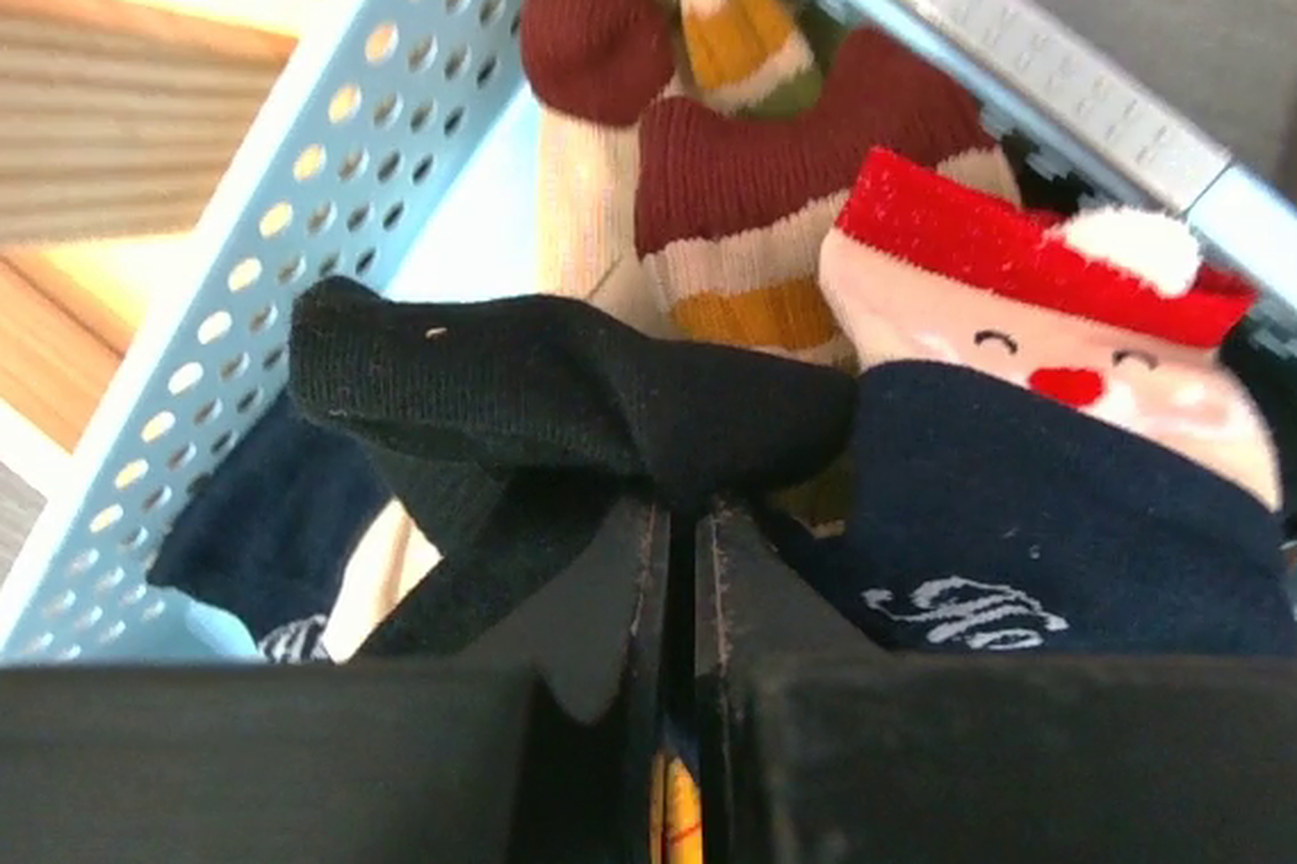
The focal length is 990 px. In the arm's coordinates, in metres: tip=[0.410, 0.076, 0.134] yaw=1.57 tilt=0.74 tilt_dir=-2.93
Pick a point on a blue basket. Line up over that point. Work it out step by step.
Blue basket: at (359, 197)
Where the gripper would land: (769, 376)
Error right in the picture ≈ -0.091 m
Error up in the picture ≈ 0.047 m
Picture right, in the arm's axes = (cos(yaw), sin(yaw)) = (cos(1.57), sin(1.57)) = (0.001, 1.000)
Picture up, in the arm's axes = (-sin(yaw), cos(yaw)) = (-1.000, 0.001)
Move = error right · picture right + error up · picture up = -0.091 · (0.001, 1.000) + 0.047 · (-1.000, 0.001) = (-0.047, -0.091) m
Goal = tip + move = (0.410, 0.076) + (-0.047, -0.091) = (0.363, -0.015) m
Length of the move = √((-0.047)² + (-0.091)²) = 0.102 m
Lined up already (within 0.02 m)? 0.102 ≥ 0.02, so no
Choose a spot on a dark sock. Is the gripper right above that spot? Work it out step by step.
Dark sock: at (1042, 534)
Where the gripper would land: (769, 376)
Error right in the picture ≈ 0.051 m
Error up in the picture ≈ -0.001 m
Picture right, in the arm's axes = (cos(yaw), sin(yaw)) = (cos(1.57), sin(1.57)) = (0.001, 1.000)
Picture up, in the arm's axes = (-sin(yaw), cos(yaw)) = (-1.000, 0.001)
Move = error right · picture right + error up · picture up = 0.051 · (0.001, 1.000) + (-0.001) · (-1.000, 0.001) = (0.001, 0.051) m
Goal = tip + move = (0.410, 0.076) + (0.001, 0.051) = (0.411, 0.127) m
Length of the move = √(0.001² + 0.051²) = 0.051 m
Lined up (within 0.02 m)? 0.051 ≥ 0.02, so no
